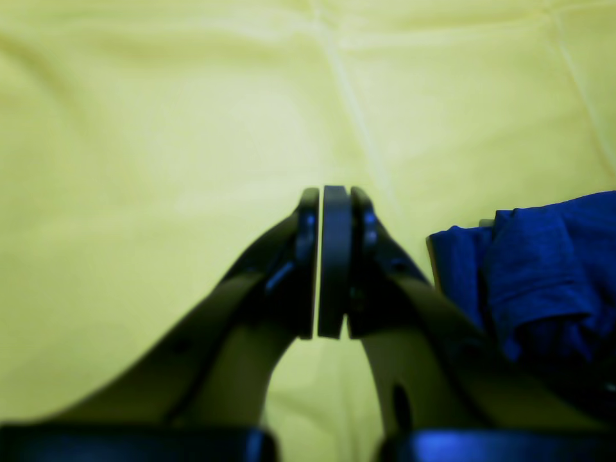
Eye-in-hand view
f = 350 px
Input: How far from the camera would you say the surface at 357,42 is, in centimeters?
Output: 25 cm
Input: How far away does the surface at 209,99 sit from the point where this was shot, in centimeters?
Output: 21 cm
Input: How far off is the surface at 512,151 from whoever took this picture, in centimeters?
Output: 27 cm
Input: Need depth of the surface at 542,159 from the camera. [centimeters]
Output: 27 cm
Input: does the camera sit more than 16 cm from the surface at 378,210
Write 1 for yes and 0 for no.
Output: 1
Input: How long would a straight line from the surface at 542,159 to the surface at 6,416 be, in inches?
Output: 15 in
